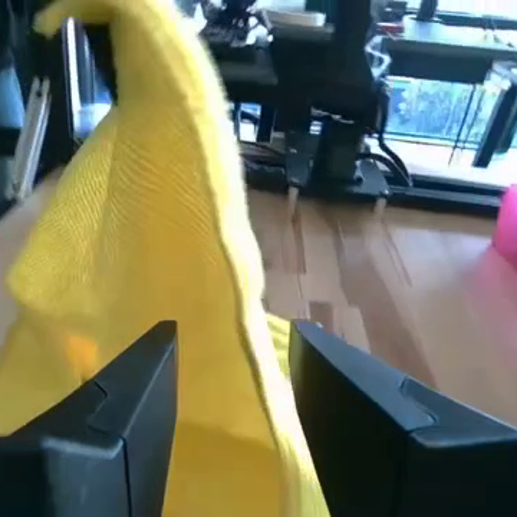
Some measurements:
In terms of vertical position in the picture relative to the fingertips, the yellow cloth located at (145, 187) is further up.
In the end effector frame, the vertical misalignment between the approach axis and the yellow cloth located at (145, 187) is 3 centimetres up.
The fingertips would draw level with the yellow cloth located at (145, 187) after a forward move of 4 centimetres.
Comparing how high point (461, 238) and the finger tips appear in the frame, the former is higher.
